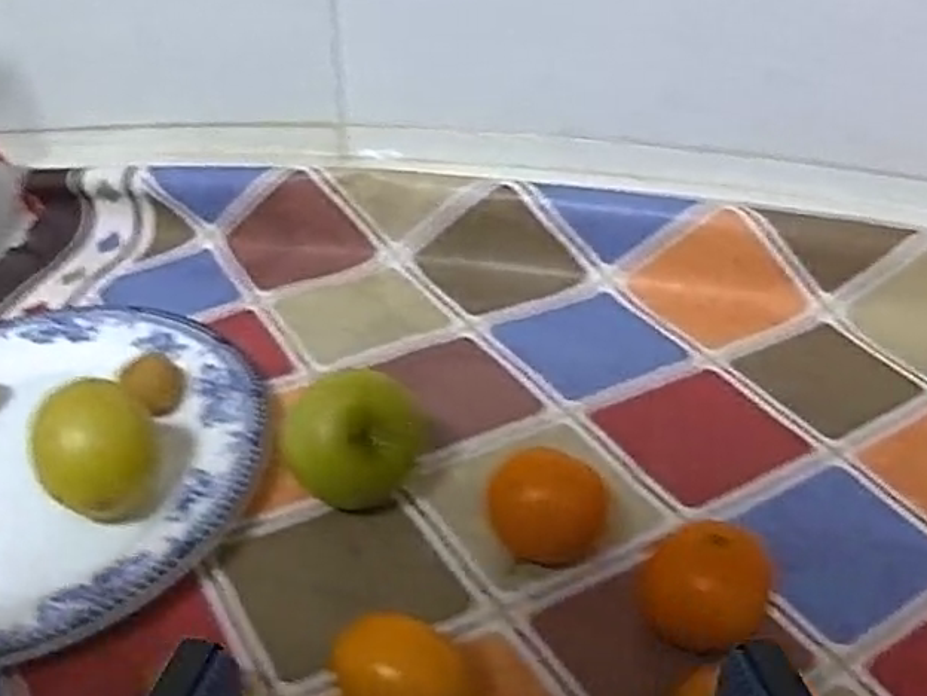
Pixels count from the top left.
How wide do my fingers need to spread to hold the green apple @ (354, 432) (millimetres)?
Around 48 mm, I'd say.
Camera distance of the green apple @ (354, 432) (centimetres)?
It's about 30.4 cm away.
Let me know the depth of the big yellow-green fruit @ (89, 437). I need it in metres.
Maybe 0.298 m.
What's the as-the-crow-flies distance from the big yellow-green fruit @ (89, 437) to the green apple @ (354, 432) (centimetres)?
Roughly 9.4 cm.
